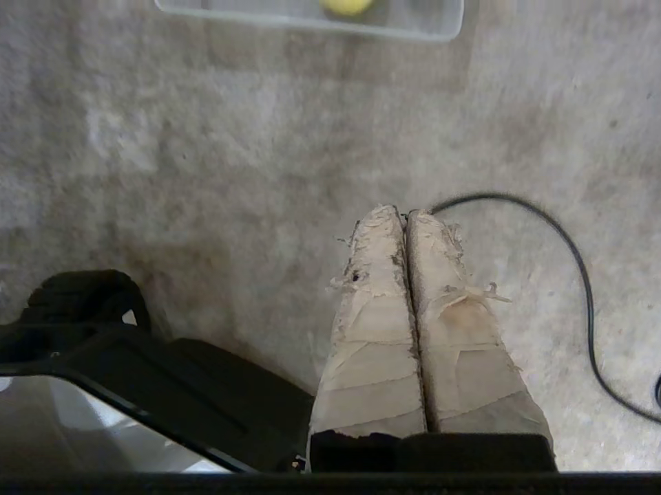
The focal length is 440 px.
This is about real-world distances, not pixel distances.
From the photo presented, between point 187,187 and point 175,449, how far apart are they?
0.29m

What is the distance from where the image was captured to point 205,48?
1.548 ft

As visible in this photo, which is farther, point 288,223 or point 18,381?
point 288,223

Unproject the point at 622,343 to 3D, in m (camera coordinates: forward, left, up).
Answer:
(0.498, -0.348, -0.114)

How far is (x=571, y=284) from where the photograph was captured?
485mm

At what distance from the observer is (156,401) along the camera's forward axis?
322 millimetres

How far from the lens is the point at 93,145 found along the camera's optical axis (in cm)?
51.5

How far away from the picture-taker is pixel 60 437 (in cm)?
30.9

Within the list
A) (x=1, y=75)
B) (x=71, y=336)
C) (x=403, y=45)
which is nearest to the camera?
(x=71, y=336)

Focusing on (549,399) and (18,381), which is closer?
(18,381)

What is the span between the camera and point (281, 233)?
20.23 inches

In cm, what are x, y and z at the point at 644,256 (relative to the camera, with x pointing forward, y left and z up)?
(46.8, -35.1, -1.0)

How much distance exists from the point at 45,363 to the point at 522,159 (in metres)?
0.45

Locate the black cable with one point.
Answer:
(589,300)

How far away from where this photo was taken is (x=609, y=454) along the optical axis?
54.5 cm

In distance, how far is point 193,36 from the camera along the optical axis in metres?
0.47

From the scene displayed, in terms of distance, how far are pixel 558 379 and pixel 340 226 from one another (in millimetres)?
325

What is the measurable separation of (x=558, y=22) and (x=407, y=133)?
0.18 meters
